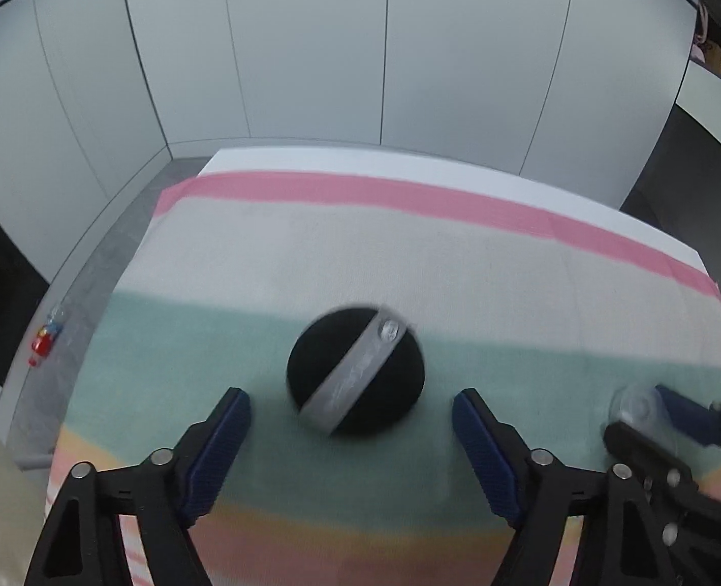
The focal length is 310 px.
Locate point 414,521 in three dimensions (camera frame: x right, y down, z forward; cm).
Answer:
(2.0, 8.1, 8.9)

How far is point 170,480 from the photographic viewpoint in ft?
0.194

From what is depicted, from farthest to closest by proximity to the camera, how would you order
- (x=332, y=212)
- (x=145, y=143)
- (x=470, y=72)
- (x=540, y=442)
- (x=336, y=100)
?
1. (x=145, y=143)
2. (x=336, y=100)
3. (x=470, y=72)
4. (x=332, y=212)
5. (x=540, y=442)

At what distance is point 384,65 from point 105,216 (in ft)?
3.448

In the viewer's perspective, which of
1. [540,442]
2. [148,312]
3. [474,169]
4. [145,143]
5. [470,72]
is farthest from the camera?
[145,143]

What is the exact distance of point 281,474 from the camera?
0.321 ft

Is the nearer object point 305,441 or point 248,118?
point 305,441

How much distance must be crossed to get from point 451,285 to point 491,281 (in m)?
0.023

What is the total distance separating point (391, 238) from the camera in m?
0.165

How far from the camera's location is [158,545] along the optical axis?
0.037 meters

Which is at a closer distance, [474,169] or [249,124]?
[474,169]

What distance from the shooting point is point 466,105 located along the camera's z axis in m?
0.758

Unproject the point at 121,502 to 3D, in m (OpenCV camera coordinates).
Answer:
(-0.063, 0.054, 0.049)

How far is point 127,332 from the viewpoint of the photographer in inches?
4.98

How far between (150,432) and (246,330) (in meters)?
0.064

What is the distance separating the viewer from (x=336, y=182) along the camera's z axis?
19.3 centimetres

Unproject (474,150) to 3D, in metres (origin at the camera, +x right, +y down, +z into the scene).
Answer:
(0.363, -0.457, 0.875)

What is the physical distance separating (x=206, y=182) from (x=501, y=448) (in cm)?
23.2

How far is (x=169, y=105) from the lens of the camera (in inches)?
34.53

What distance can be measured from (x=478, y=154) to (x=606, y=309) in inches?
35.35

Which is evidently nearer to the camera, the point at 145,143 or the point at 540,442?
the point at 540,442

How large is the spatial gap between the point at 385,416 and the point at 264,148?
0.706 feet

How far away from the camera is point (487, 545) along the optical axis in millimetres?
81
